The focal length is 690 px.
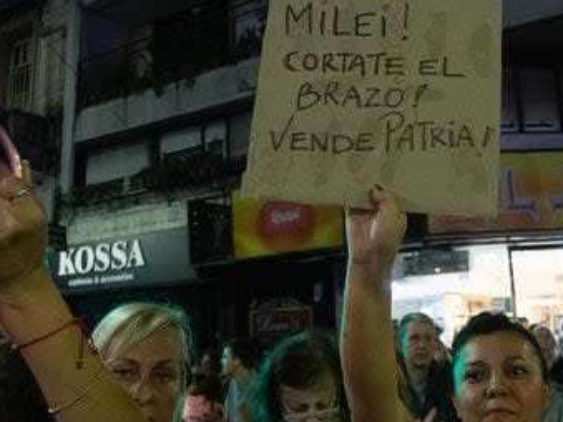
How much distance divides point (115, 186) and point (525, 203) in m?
10.2

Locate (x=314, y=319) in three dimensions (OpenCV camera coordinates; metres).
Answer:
(0.69, 2.18, 13.88)

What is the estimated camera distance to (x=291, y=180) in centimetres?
180

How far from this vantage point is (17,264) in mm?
1189

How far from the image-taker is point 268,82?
1.86m

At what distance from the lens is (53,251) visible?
1619 cm

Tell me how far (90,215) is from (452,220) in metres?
9.86

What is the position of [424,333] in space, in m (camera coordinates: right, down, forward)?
(1.24, 1.05, 5.85)

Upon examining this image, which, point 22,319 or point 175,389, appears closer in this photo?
point 22,319

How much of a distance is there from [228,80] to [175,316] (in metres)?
13.9

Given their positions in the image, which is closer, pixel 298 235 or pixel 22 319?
pixel 22 319

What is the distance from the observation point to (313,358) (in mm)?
3233

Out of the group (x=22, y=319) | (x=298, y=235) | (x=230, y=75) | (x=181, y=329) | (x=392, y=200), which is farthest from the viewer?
(x=230, y=75)

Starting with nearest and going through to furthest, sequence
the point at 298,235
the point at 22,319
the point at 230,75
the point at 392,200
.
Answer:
the point at 22,319, the point at 392,200, the point at 298,235, the point at 230,75

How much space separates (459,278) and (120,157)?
9529 millimetres

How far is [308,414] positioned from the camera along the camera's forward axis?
315cm

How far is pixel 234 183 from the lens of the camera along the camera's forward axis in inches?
600

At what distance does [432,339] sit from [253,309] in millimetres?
9048

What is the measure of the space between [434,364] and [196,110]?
1154 centimetres

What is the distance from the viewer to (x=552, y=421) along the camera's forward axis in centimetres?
478

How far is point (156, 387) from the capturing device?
1.99 meters

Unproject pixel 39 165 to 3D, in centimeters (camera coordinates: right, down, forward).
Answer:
(-587, -114, 1797)
